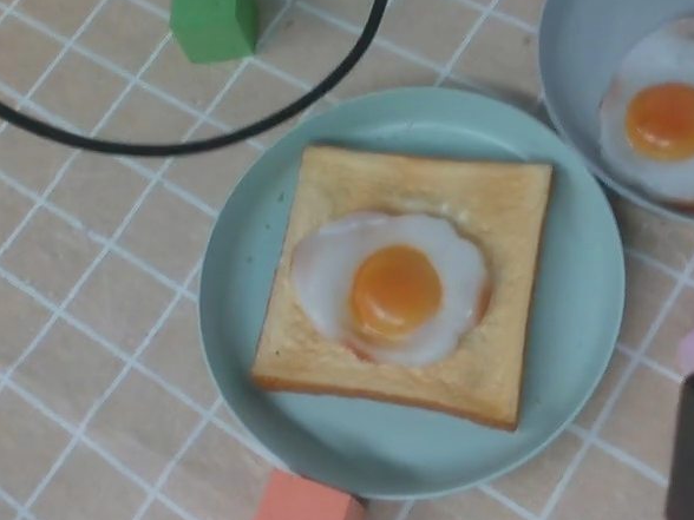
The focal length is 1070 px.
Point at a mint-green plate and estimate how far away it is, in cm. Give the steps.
Pixel: (381, 451)
Endpoints: (260, 443), (562, 141)
Apparent size = √((562 − 260)² + (443 − 141)²) = 427 px
True size ≈ 18.7 cm
Depth = focal length × true size ÷ apparent size = 1070 × 18.7 ÷ 427 = 46.9 cm
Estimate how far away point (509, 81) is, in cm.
51.6
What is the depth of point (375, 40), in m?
0.544
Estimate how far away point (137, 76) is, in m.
0.571
